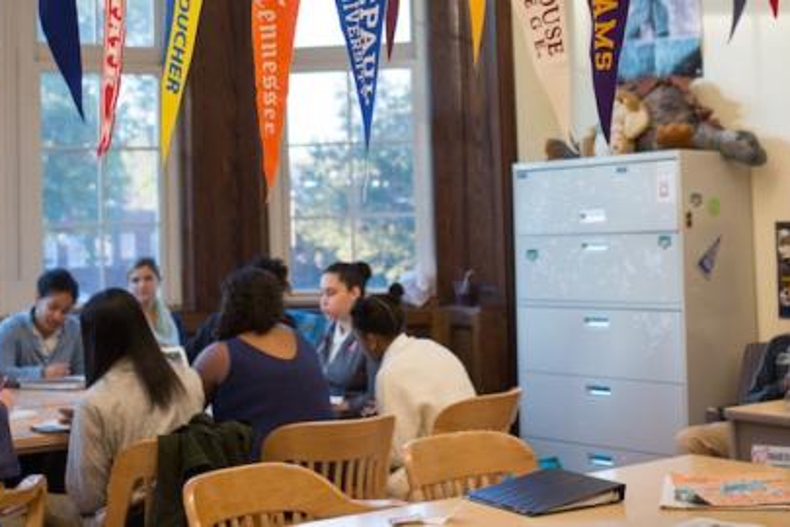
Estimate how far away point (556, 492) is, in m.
2.46
